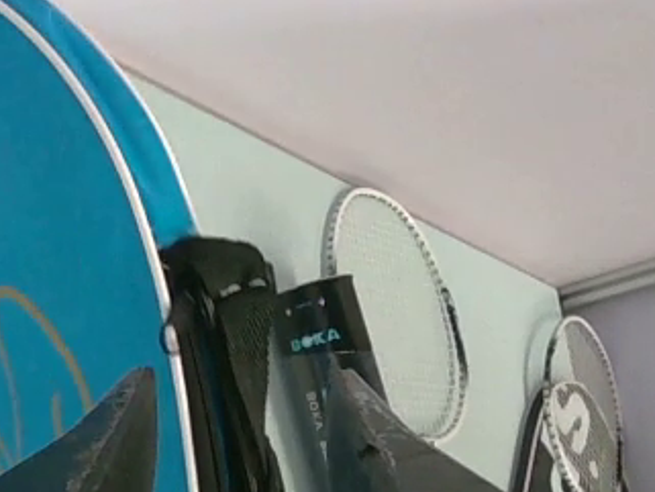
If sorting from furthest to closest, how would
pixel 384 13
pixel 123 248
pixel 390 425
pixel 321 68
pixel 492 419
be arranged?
pixel 492 419 → pixel 321 68 → pixel 384 13 → pixel 123 248 → pixel 390 425

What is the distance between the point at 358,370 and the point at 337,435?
445 millimetres

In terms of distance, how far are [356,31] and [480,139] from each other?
0.197 meters

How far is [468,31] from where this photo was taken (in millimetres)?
589

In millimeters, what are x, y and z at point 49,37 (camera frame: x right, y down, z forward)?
(-78, -58, 221)

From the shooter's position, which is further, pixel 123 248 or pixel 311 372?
pixel 311 372

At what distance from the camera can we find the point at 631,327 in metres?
1.064

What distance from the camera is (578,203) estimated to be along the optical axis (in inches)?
33.94

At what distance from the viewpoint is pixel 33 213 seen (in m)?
0.227

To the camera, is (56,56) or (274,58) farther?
(274,58)

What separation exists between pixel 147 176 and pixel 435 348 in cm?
58.8

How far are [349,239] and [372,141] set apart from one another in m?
0.088

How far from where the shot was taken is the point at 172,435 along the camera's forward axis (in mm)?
215

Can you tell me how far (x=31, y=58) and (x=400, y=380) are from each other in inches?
21.27

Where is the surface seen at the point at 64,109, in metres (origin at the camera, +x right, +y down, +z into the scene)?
(-0.074, -0.038, 0.219)

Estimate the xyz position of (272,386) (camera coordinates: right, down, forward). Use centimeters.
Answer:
(-4.1, 10.3, 57.9)

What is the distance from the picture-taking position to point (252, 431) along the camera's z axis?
222mm

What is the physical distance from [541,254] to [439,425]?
1.060ft

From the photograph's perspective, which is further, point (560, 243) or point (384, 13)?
point (560, 243)

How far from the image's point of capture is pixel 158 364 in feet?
0.710

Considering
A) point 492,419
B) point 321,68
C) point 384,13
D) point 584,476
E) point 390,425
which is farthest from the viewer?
point 584,476

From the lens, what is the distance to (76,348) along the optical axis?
0.741 feet

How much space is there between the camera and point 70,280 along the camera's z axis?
225 millimetres
